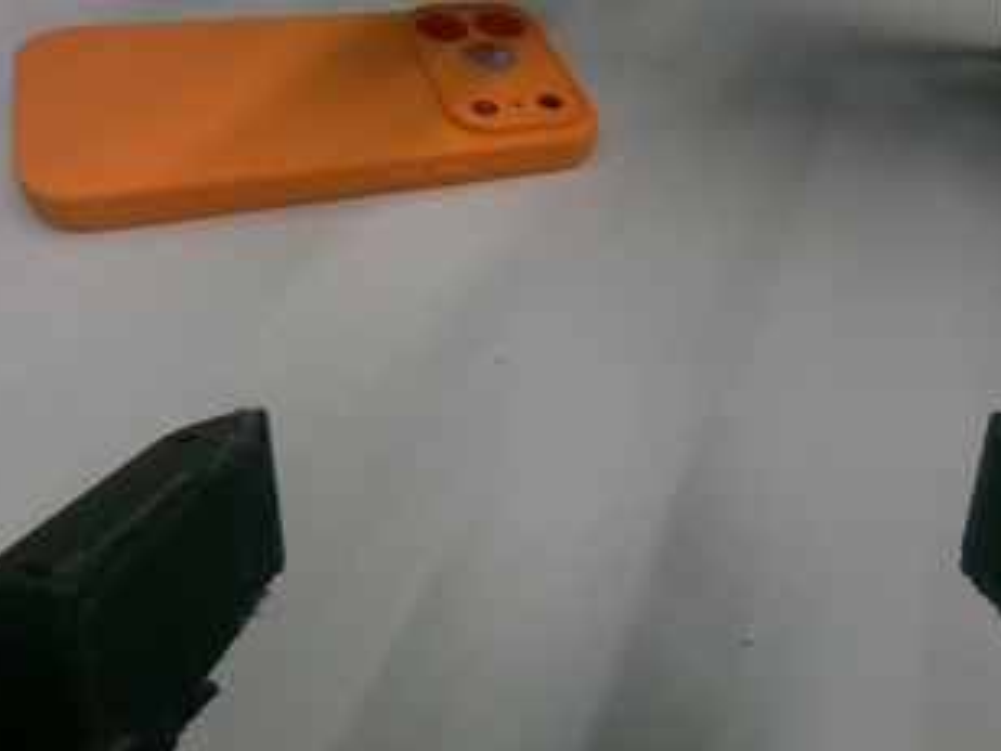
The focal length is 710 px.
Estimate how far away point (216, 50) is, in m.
0.20
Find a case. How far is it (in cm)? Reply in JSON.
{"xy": [294, 112], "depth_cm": 19.2}
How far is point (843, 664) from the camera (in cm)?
14.0
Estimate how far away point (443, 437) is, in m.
0.15
